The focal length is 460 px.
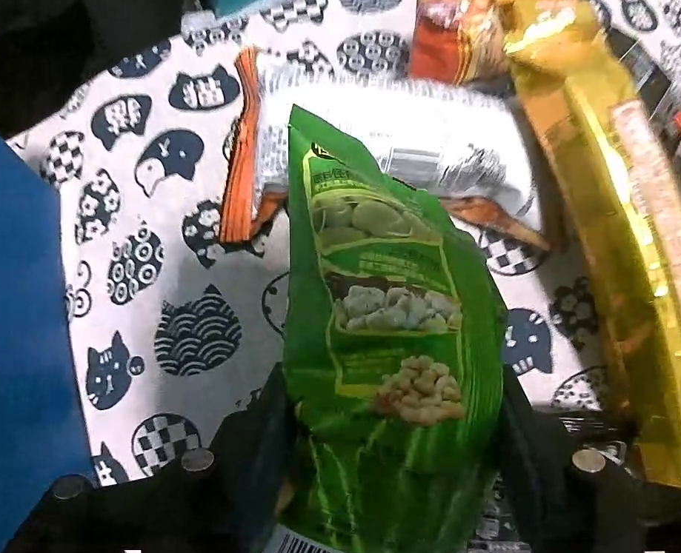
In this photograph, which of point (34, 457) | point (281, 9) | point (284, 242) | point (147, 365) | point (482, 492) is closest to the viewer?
point (482, 492)

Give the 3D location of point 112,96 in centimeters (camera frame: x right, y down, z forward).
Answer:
(-13.3, -10.0, 22.2)

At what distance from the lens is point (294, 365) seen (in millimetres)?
105

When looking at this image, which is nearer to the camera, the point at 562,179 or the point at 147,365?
the point at 562,179

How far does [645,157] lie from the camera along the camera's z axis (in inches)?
5.05

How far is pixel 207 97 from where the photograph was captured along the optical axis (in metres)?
0.223

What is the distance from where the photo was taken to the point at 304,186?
0.341ft

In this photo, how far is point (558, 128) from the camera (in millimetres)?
145

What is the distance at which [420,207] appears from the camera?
11.0 cm

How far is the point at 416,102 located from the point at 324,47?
0.104m

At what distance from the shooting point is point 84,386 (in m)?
0.194

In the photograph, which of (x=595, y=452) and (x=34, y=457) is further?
(x=34, y=457)

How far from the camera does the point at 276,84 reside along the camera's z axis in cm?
16.6

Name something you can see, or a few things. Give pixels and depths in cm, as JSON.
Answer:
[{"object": "cat-print worktop", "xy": [156, 231], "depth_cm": 19.8}, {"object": "green snack bag", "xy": [393, 320], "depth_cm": 9.3}]

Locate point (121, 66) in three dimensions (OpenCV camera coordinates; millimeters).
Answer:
(-133, -122, 227)

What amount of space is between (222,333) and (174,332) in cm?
2.2

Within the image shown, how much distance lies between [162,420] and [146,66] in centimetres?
19.2

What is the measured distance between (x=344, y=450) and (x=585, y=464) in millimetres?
50
